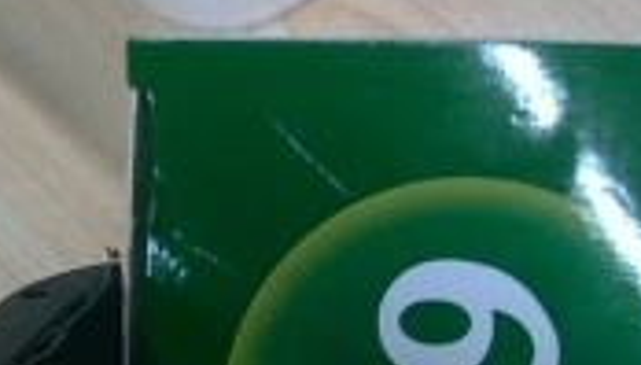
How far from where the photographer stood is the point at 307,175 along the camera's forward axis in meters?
0.088

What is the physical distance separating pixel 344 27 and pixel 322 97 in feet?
0.295

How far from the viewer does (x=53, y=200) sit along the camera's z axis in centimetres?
17.4

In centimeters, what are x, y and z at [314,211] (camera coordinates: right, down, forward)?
(0.0, 0.3, 8.5)

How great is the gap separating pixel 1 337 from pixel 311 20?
0.109 meters

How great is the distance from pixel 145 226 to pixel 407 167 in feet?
0.091

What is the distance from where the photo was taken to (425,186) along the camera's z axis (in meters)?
0.084

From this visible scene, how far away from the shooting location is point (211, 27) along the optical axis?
0.172 metres

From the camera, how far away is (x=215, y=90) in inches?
3.30

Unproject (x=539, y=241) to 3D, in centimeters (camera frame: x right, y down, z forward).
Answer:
(2.5, 0.7, 8.8)

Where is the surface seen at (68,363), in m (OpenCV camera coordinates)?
(-0.024, 0.017, 0.077)

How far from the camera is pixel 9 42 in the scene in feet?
0.588

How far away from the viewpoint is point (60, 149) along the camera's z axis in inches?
6.90

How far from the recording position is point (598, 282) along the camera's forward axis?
0.087 metres

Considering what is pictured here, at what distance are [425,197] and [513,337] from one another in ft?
0.064

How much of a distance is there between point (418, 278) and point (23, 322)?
3.9 centimetres

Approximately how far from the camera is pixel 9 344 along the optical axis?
0.074 metres
